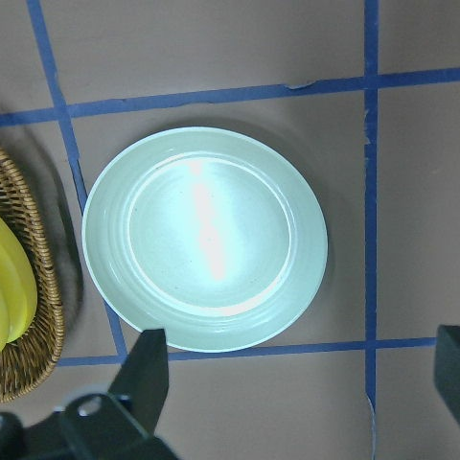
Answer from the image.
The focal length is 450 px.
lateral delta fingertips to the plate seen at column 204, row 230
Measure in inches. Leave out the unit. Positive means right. -2.7
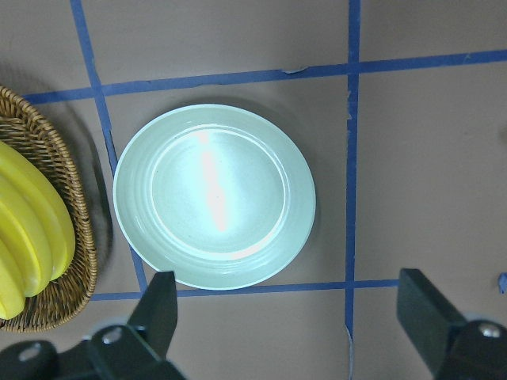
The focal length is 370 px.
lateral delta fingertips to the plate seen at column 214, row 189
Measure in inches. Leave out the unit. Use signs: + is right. -2.5
